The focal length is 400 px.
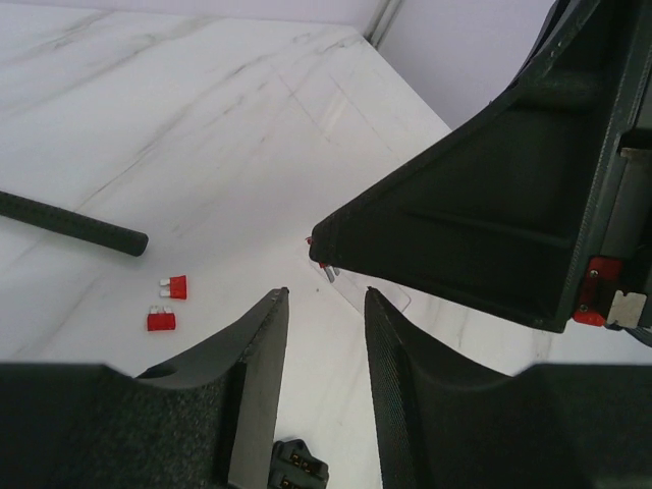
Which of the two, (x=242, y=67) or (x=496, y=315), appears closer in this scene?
(x=496, y=315)

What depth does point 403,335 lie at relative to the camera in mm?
97

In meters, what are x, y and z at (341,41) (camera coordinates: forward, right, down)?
(0.661, 0.026, -0.342)

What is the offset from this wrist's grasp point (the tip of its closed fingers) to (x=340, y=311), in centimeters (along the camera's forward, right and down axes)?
(20.0, 1.9, 3.9)

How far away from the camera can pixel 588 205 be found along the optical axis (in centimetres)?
10.0

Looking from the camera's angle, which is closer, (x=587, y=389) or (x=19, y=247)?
(x=587, y=389)

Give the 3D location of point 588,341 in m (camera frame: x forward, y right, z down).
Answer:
(0.470, 0.313, 0.114)

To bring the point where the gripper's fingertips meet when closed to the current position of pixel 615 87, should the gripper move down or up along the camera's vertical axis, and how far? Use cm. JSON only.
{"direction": "up", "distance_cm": 5.6}

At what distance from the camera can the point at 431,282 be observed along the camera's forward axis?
0.418ft

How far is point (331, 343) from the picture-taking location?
0.328 meters

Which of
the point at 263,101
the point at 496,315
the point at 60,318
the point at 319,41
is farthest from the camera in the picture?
the point at 319,41

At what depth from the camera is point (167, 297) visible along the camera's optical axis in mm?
294

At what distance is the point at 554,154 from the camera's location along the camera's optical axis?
0.110 m

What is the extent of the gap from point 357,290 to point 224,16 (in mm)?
434

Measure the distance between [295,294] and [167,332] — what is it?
10.7cm

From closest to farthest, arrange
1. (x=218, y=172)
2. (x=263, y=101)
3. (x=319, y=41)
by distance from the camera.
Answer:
(x=218, y=172) < (x=263, y=101) < (x=319, y=41)

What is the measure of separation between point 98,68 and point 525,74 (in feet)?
1.392

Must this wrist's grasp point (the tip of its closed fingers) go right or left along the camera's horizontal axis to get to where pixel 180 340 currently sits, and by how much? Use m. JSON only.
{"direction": "left", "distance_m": 0.096}

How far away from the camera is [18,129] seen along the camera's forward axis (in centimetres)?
32.0

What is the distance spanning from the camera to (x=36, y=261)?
27.1cm

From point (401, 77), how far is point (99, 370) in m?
0.721

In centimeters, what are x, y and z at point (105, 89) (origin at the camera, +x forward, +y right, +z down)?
(38.2, -21.4, -15.2)

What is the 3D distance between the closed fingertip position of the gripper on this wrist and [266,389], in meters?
0.050

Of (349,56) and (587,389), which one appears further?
(349,56)

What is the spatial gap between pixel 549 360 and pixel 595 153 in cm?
39.5

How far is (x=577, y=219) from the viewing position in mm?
103

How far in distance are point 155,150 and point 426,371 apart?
1.186 feet
